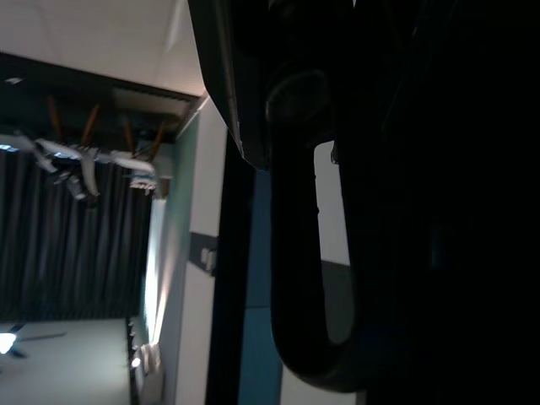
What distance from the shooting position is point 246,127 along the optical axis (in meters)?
0.076

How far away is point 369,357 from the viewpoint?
0.060 metres

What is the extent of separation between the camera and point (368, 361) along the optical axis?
6.1cm

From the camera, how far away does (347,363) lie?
0.063 m

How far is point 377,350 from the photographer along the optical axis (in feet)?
0.199
